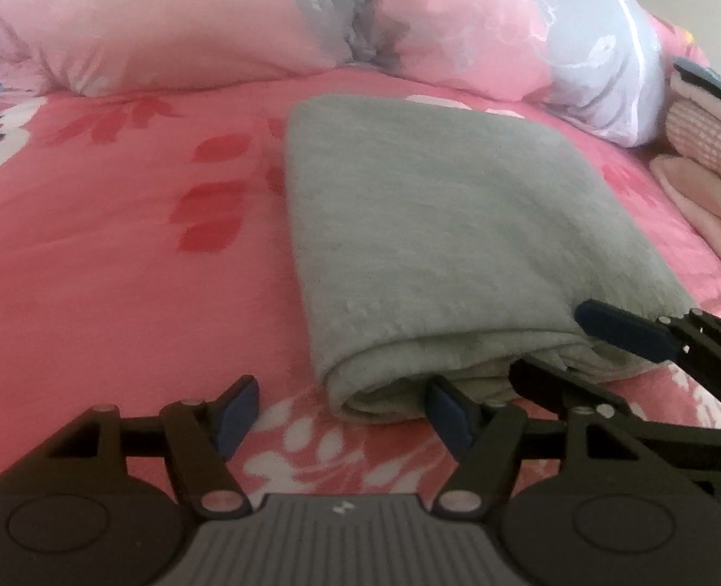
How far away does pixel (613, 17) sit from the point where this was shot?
about 0.34m
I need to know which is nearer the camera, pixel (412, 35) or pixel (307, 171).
pixel (307, 171)
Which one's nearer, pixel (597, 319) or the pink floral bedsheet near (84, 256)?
pixel (597, 319)
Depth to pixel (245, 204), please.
about 0.24m
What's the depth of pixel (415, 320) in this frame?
about 0.14m
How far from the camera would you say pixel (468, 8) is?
about 0.35m
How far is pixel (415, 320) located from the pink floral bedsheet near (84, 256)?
about 0.19m
